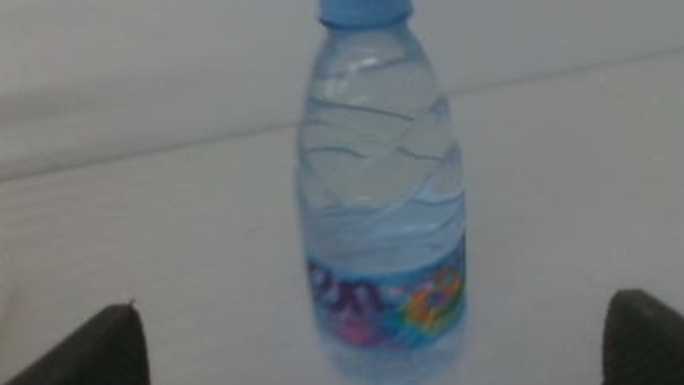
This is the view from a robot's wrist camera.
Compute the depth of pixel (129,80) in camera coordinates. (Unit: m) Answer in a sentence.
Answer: The z-distance from the camera to pixel (129,80) is 0.479 m.
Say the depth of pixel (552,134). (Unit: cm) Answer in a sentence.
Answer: From the lens, pixel (552,134) is about 47.2 cm away.
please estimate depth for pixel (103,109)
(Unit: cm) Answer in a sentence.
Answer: The distance from the camera to pixel (103,109) is 48.6 cm.
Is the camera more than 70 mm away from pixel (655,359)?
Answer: yes
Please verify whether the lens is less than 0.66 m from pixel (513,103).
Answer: yes
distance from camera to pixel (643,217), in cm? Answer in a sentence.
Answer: Measured from the camera, pixel (643,217) is 38.8 cm away.
